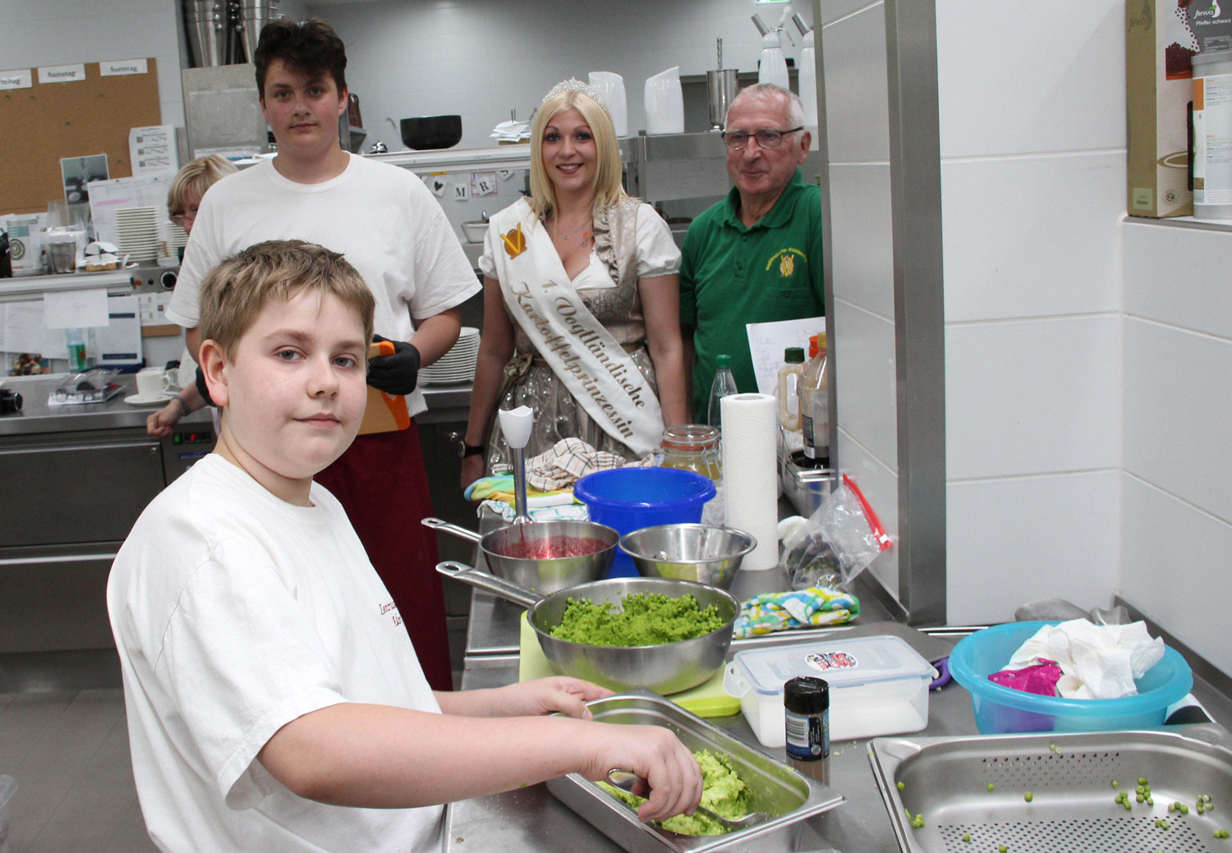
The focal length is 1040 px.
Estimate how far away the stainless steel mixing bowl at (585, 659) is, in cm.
121.0
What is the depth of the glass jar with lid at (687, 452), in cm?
197.3
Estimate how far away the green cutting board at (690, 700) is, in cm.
122.5
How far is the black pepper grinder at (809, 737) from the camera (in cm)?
101.0
